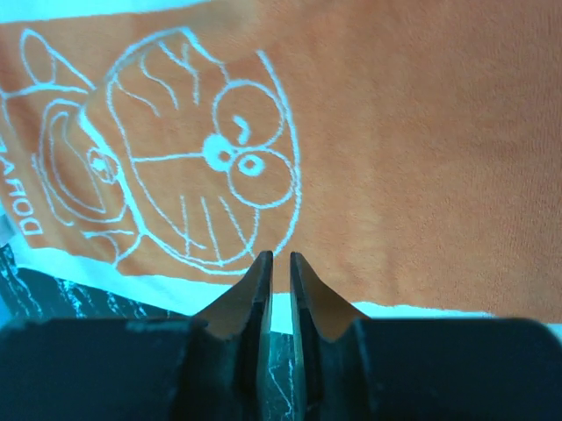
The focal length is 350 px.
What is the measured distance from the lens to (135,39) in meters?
0.253

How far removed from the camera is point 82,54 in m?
0.281

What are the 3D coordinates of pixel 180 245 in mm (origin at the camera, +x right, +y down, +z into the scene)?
(-99, 29, 326)

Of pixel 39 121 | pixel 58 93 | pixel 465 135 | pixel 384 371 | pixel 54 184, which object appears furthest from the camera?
pixel 54 184

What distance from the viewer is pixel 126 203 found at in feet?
1.105

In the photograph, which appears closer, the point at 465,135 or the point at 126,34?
the point at 465,135

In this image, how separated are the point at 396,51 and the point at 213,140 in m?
0.141

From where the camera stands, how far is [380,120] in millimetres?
203

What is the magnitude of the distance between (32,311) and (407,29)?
2.286 feet

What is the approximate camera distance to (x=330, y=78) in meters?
0.204

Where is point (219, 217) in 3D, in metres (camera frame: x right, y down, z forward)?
(-0.055, 0.002, 0.290)

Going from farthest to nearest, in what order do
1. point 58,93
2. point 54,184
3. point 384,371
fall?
point 54,184, point 58,93, point 384,371

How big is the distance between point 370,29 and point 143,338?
0.196 m

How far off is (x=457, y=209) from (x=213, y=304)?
0.563 feet

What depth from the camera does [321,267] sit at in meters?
0.267

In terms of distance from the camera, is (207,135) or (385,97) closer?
(385,97)

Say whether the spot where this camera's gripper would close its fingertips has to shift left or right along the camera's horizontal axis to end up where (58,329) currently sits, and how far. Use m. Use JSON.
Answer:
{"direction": "left", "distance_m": 0.021}

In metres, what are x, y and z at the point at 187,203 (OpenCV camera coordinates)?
(-0.085, -0.010, 0.300)

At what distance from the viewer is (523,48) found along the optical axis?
16.0cm

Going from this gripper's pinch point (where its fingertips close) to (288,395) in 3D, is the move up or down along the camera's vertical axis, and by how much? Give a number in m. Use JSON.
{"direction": "down", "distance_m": 0.174}

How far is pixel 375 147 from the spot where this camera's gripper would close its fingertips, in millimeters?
104

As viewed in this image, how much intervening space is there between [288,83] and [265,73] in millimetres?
17

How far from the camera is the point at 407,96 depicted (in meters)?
0.191

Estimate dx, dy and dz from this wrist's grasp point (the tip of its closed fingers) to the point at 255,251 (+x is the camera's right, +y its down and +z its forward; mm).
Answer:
(-22, 12, 139)

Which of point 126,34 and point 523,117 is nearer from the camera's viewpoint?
point 523,117

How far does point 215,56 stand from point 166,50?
0.042 metres

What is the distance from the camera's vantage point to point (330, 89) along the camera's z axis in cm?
20.8
